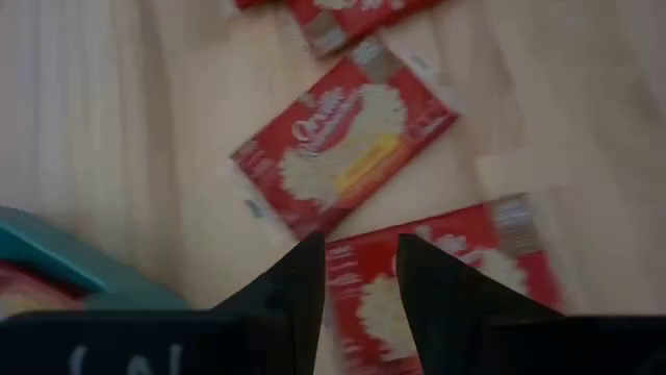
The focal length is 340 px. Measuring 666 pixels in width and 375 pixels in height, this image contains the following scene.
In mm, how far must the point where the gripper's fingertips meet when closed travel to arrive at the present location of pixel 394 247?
152

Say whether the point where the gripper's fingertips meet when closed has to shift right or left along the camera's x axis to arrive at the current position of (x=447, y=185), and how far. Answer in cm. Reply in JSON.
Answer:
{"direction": "right", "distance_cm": 7.8}

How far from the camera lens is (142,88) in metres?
0.320

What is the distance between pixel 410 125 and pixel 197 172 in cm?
18.8

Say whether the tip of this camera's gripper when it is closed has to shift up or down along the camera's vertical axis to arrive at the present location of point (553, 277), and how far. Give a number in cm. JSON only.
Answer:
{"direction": "down", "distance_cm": 4.2}

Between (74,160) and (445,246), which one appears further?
(74,160)

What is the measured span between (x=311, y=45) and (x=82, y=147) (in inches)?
9.32

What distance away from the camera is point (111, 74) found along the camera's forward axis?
0.328 meters

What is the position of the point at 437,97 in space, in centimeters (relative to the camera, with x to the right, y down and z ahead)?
(8.4, -7.7, 27.7)

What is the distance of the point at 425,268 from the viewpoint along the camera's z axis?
0.264 feet

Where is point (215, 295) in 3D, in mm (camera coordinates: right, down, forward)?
(-97, 85, 273)

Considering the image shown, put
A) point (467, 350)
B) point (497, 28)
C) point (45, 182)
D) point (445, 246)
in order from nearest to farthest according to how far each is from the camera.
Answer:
point (467, 350)
point (445, 246)
point (497, 28)
point (45, 182)

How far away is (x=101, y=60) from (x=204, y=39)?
110 millimetres

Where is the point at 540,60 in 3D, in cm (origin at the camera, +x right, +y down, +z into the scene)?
(16.7, -10.5, 27.2)

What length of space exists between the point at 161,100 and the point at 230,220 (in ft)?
0.446

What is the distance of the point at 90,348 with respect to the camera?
34 millimetres

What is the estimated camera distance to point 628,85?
259mm

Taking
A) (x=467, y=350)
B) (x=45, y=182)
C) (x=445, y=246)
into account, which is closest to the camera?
(x=467, y=350)

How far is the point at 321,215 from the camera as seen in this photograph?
27.2 centimetres

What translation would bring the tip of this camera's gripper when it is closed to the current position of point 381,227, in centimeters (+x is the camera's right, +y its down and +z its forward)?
(2.6, 1.0, 15.5)

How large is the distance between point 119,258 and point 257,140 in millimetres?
158

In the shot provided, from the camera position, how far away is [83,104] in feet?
1.069

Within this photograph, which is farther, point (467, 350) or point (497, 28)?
point (497, 28)

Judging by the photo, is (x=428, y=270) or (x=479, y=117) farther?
(x=479, y=117)

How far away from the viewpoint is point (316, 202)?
27.5cm

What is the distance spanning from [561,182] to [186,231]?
0.992 ft

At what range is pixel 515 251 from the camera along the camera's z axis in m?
0.241
